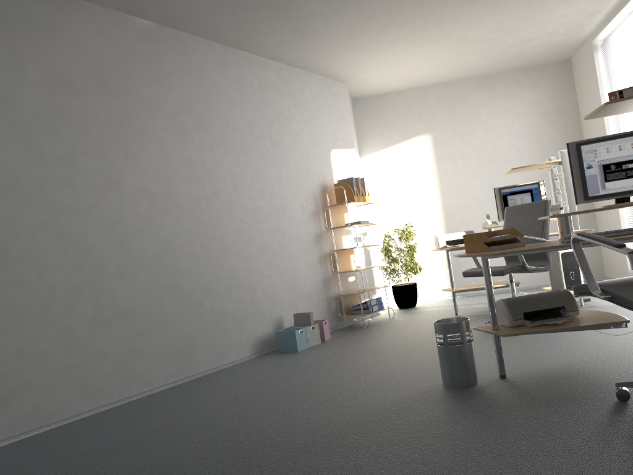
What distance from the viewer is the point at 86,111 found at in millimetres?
4011

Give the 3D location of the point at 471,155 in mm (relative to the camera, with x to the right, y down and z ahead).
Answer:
(2142, -1133, 7583)

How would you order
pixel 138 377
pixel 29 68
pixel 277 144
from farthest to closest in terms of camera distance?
1. pixel 277 144
2. pixel 138 377
3. pixel 29 68

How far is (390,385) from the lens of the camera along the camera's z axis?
3350 millimetres

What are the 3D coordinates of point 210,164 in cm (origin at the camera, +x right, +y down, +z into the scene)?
(-96, -66, 494)

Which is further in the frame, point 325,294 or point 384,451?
point 325,294

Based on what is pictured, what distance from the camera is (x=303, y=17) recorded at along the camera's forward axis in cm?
493

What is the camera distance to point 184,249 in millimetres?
4571

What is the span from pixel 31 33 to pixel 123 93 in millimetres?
750

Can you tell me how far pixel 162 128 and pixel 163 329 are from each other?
5.41 ft

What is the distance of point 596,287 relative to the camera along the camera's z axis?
7.85 ft

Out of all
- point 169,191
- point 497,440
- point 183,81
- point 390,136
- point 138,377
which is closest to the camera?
point 497,440

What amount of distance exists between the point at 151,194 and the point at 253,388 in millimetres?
1740

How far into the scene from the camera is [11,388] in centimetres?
335

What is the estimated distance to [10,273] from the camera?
11.2ft

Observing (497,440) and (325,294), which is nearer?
(497,440)

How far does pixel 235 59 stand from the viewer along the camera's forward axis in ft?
17.7

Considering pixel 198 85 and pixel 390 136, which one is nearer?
pixel 198 85

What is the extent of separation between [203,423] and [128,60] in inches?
114

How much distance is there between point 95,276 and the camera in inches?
153

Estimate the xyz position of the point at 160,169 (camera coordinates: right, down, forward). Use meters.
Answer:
(-1.28, -0.55, 4.48)

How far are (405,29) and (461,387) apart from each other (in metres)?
3.86

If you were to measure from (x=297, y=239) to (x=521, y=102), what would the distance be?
154 inches
